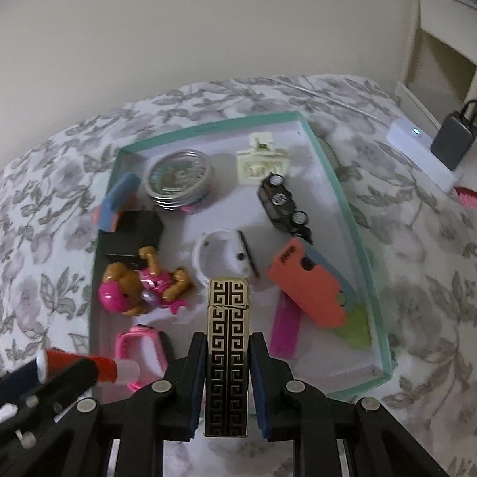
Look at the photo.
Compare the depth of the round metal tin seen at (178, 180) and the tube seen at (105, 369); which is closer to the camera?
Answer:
The tube
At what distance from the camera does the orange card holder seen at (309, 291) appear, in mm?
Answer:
167 millimetres
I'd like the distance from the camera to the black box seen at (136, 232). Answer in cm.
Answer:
21.2 centimetres
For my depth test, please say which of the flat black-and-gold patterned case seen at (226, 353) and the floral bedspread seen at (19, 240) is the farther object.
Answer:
The floral bedspread
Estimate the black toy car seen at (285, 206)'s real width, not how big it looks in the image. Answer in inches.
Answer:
1.0 inches
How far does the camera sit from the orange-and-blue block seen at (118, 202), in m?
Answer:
0.205 metres
